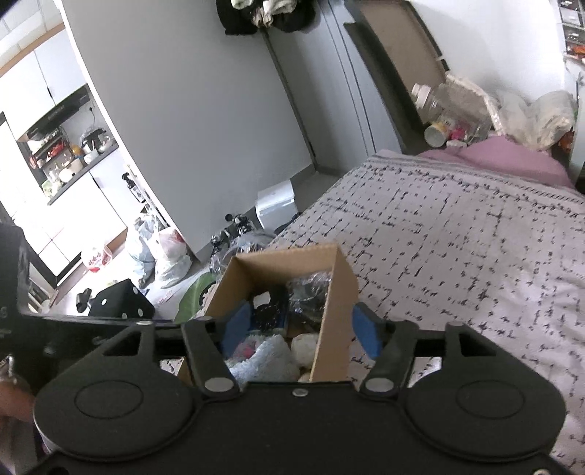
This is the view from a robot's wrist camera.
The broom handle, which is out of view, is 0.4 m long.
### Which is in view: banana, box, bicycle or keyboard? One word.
Box

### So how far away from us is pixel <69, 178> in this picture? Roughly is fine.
Approximately 166 centimeters.

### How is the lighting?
Bright indoor lighting

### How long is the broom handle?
0.4 m

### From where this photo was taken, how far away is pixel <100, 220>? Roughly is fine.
Approximately 194 centimeters.

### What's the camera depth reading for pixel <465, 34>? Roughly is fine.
Approximately 58 centimeters.

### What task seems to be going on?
Packing or unpacking a box

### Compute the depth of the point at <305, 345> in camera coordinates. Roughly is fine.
Approximately 30 centimeters.

